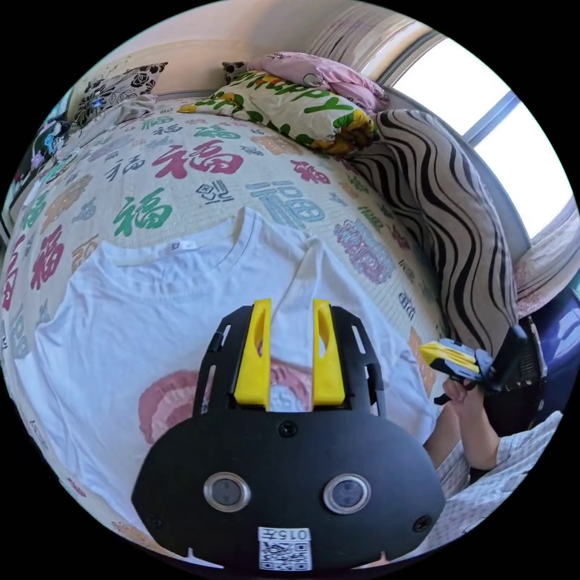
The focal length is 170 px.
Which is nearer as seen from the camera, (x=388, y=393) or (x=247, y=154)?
(x=388, y=393)

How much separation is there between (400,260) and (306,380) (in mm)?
472

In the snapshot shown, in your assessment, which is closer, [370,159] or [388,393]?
[388,393]

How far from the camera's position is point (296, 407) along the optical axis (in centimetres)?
19.3

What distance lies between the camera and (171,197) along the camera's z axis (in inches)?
9.30

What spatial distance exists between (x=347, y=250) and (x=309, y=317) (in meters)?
0.195

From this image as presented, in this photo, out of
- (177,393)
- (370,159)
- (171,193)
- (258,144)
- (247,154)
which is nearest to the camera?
(177,393)

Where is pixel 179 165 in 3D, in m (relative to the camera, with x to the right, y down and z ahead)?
(-0.267, -0.306, 0.272)

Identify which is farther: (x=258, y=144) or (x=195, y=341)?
(x=258, y=144)

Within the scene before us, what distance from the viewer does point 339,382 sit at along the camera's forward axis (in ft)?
0.216

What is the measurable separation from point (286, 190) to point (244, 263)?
0.244 metres

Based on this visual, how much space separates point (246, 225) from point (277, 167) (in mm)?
280

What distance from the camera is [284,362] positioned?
0.210 metres

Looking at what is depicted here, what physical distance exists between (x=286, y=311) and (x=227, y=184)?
0.292 m

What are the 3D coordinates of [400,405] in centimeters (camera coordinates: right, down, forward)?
(21.4, 21.9, 25.5)

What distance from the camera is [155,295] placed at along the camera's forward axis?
0.175 meters

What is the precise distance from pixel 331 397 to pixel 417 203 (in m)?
0.706

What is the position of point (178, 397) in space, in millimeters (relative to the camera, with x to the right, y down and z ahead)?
(-132, 118, 148)

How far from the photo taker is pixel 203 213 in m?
0.249

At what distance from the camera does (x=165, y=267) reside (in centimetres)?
19.1

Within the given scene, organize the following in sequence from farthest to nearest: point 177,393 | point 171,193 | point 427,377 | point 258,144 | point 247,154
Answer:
point 258,144 → point 247,154 → point 427,377 → point 171,193 → point 177,393

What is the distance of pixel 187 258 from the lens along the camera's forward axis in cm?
20.9

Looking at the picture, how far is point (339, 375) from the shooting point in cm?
6.9
